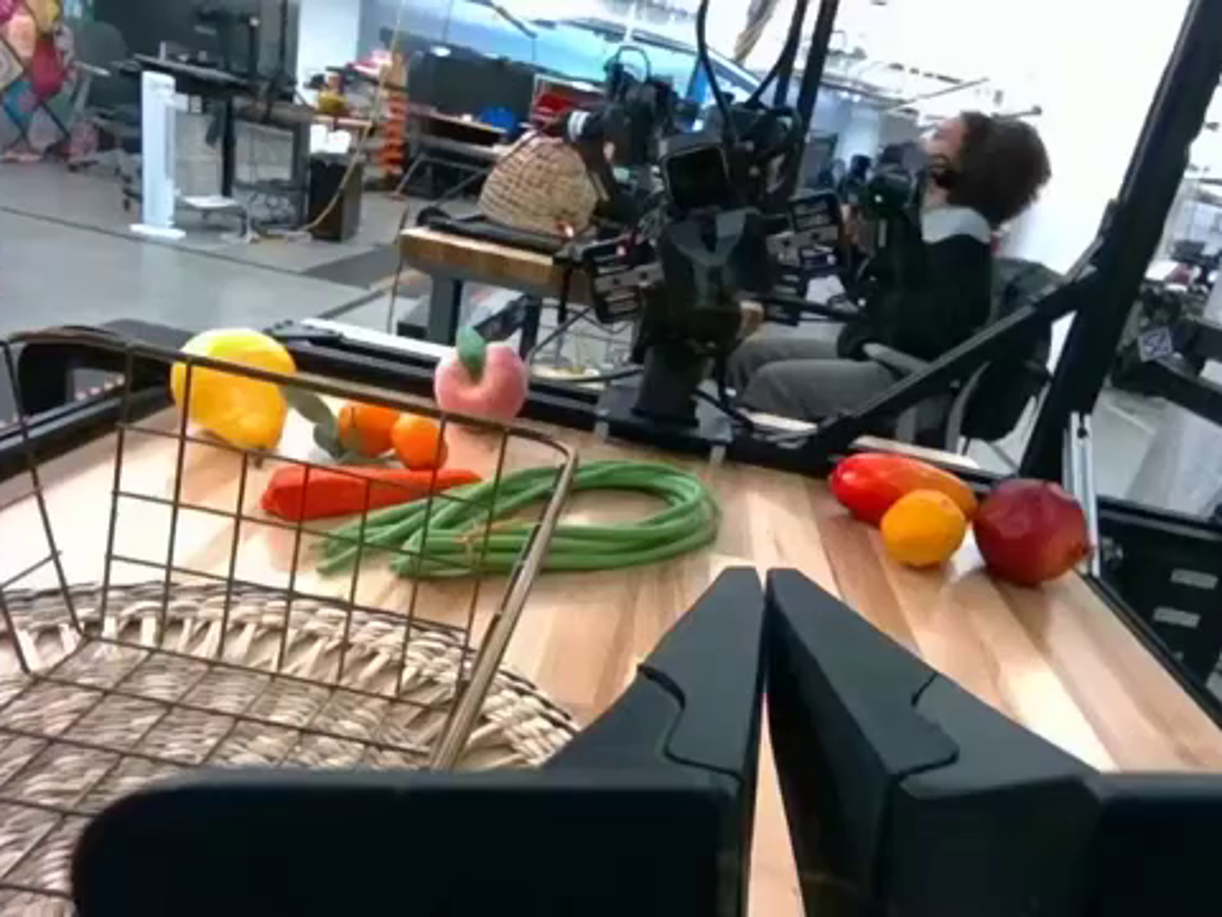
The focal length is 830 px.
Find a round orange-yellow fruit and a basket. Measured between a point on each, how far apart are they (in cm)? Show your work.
Round orange-yellow fruit: at (925, 520), depth ≈ 61.2 cm
Basket: at (98, 666), depth ≈ 33.9 cm
Offset in the image plane ≈ 41.9 cm
Depth offset = 61.2 − 33.9 = 27.3 cm
Straight-line distance = √(offset in the image plane² + depth offset²) = √(41.9² + 27.3²) = 50.0 cm
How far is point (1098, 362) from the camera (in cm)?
73.4
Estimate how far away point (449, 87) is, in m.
4.959
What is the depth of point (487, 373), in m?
0.674
